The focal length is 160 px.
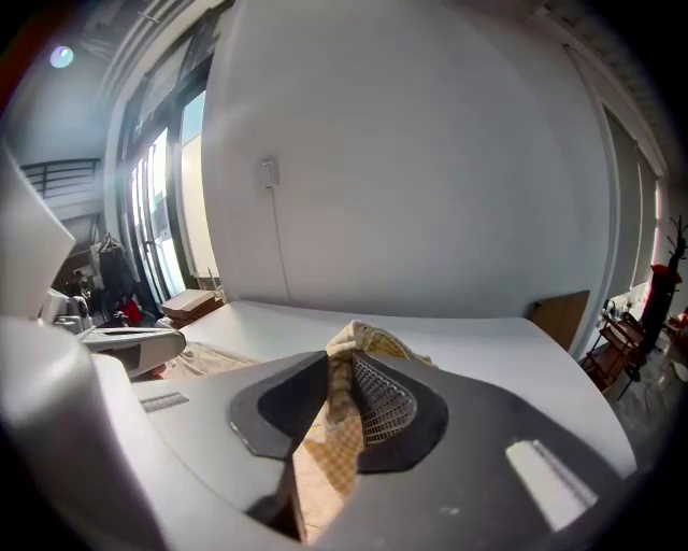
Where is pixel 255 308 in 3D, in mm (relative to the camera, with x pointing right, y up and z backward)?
(-365, -154, -615)

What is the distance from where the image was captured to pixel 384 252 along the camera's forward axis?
522 mm

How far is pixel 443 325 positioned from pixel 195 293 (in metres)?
1.06

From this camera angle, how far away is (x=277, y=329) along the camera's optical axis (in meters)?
0.47

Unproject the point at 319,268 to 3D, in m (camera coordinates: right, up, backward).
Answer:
(-0.086, 0.010, -0.588)

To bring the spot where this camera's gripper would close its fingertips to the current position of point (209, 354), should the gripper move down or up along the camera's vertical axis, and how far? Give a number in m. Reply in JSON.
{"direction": "down", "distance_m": 0.170}

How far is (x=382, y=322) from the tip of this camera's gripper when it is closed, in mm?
391

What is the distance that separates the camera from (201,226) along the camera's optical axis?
39.48 inches

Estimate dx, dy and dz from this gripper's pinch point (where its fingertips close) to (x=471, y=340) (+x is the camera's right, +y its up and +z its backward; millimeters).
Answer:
(328, -121, -220)

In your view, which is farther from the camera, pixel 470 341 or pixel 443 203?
pixel 443 203

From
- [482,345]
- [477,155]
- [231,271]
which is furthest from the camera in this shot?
[231,271]

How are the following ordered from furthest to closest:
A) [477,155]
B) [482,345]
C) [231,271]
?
[231,271] → [477,155] → [482,345]

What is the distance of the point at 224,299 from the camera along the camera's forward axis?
715 millimetres

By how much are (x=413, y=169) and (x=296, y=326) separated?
60.9 cm

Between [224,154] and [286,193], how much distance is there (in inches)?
15.20

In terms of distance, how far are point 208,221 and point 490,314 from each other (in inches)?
50.32

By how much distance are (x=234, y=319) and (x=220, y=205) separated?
49.8cm

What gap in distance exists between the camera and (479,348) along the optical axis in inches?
11.62

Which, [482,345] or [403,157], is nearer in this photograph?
[482,345]

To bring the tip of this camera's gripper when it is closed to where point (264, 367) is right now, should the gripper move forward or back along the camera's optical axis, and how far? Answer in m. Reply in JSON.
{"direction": "back", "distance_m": 0.028}

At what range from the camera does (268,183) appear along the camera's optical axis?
1.735 feet

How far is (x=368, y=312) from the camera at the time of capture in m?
0.59

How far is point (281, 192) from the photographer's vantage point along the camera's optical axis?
1.748 feet

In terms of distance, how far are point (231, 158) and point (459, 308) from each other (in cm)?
108.7

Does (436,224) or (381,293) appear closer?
(436,224)

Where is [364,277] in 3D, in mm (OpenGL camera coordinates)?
(75, -20, -560)

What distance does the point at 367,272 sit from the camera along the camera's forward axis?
0.55m
